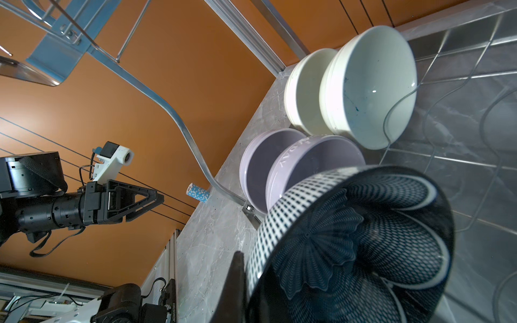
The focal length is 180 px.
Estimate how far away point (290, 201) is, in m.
0.076
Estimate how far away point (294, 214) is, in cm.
6.9
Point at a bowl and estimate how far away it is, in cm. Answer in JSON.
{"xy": [370, 73], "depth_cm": 22.4}
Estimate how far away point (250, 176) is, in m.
0.228
